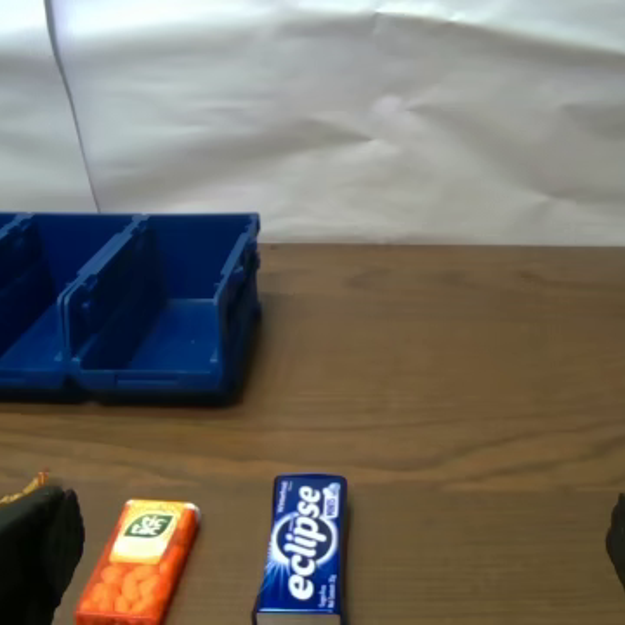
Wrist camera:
### Pick left or right: which side of the orange box @ (139, 566) is the hand on in the photo?
[A] left
[B] right
B

### How do I get the blue pack @ (302, 582) to the location of the orange box @ (139, 566)? Answer in camera directions: left/right, up/down, forward/back.
[A] right 7.5 cm, up 0.1 cm, forward 1.3 cm
[B] left 7.5 cm, up 0.1 cm, forward 1.3 cm
B

